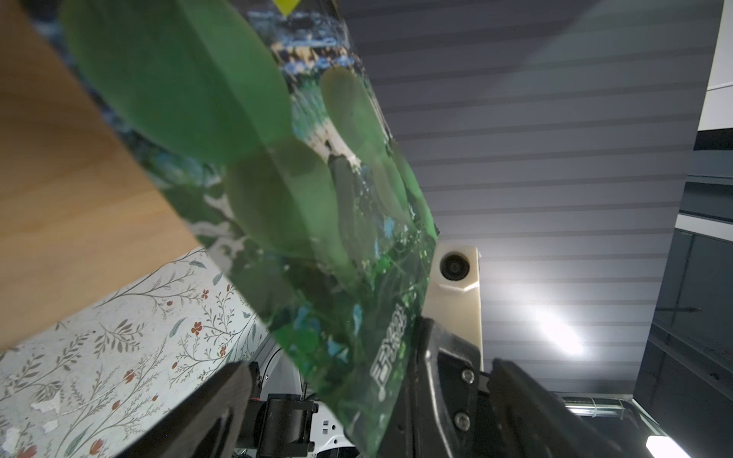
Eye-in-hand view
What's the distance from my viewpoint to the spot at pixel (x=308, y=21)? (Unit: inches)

Its depth is about 3.4 inches.

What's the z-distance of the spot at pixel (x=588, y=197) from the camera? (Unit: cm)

About 56.6 centimetres from the camera.

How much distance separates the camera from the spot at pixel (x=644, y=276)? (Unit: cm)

59.4 centimetres from the camera.

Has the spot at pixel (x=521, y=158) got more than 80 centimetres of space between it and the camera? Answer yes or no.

no

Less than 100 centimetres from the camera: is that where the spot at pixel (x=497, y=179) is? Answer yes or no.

yes

